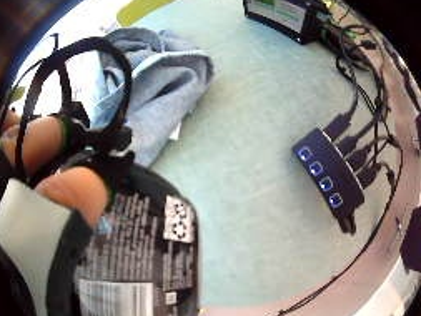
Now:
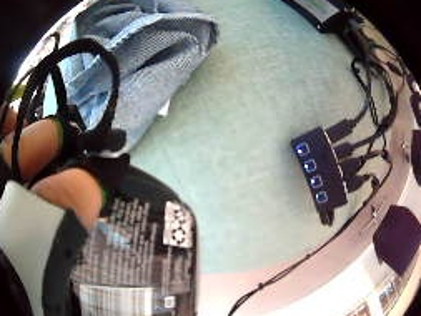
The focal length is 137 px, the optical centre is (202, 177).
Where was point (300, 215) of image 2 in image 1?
[318, 231]
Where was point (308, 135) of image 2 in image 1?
[307, 138]
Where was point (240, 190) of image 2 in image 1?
[248, 206]
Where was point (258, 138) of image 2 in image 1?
[260, 152]
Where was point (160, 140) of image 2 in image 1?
[172, 161]
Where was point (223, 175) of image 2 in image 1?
[230, 192]
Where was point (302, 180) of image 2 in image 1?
[313, 191]
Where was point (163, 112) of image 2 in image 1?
[174, 136]
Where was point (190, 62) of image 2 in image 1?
[193, 91]
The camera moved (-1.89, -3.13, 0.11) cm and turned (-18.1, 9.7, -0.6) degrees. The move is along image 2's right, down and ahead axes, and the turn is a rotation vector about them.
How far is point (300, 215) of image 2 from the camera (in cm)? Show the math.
In image 1: (318, 231)
Lens distortion: too large to triangulate
Depth by eye ≈ 16.2 cm
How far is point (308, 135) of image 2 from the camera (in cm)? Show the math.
In image 1: (307, 138)
Lens distortion: too large to triangulate
Depth by eye ≈ 10.7 cm
